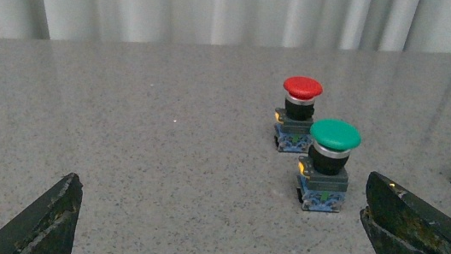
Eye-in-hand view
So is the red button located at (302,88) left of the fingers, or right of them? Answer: Right.
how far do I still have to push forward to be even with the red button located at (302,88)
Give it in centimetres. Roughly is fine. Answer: 22 centimetres.
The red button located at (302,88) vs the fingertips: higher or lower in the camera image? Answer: Higher.
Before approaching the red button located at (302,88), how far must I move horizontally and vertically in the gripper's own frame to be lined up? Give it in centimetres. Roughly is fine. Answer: Right: 11 centimetres and down: 8 centimetres.
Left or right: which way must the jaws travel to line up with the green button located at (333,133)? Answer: Right.
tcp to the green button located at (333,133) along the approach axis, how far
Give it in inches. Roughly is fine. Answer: 5 inches.
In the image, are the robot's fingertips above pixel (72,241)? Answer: Yes.
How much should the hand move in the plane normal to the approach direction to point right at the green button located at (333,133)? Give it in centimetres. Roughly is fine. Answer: Right: 10 centimetres and down: 8 centimetres.
